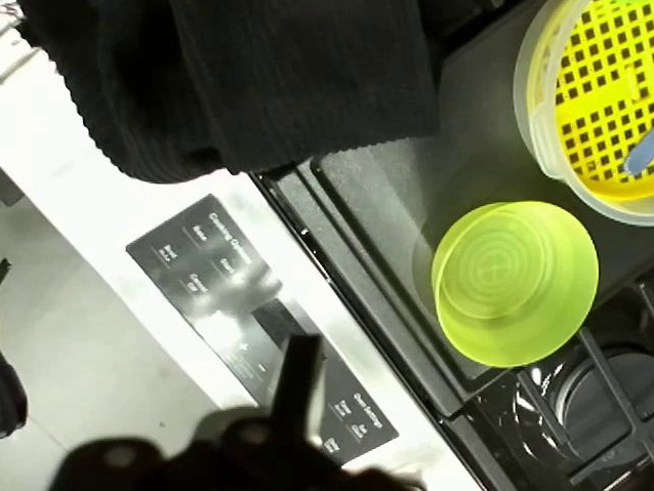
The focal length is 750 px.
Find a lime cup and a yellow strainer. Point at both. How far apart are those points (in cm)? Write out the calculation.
Lime cup: at (515, 278), depth ~ 55.3 cm
Yellow strainer: at (597, 95), depth ~ 50.1 cm
Gap in the image plane ~ 13.0 cm
Depth gap = 55.3 - 50.1 = 5.2 cm
Total distance = sqrt(gap in the image plane**2 + depth gap**2) = sqrt(13.0**2 + 5.2**2) = 14.0 cm
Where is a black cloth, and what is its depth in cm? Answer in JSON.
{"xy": [270, 42], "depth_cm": 37.2}
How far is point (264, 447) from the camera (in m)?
0.112
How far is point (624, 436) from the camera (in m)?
0.685
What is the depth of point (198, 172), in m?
0.416
